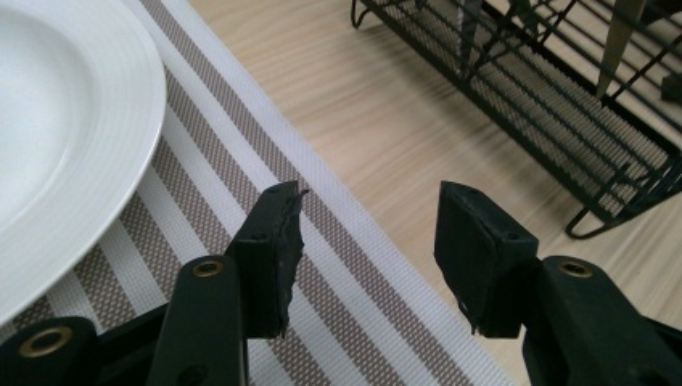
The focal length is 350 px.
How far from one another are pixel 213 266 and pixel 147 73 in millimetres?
118

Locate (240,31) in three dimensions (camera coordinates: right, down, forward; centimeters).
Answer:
(-6.5, -10.4, 22.3)

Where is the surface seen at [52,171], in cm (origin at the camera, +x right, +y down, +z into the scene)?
(-12.3, -0.9, 14.8)

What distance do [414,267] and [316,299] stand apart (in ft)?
0.159

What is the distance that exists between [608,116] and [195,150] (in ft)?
0.879

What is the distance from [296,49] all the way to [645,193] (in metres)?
0.203

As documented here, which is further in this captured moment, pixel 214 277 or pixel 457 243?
pixel 457 243

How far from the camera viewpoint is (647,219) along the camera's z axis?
0.666 feet

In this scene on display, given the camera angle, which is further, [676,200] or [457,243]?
[676,200]

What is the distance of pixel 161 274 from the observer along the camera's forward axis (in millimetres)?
143

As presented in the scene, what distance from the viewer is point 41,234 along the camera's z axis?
0.380ft

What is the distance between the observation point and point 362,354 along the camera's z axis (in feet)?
0.461

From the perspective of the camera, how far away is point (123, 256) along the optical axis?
0.144 meters

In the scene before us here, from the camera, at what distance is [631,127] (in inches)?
9.35

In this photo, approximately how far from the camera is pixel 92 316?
0.430 ft

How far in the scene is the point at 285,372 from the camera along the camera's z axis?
133mm

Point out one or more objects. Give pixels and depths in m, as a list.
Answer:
- striped placemat (242,145): 0.180 m
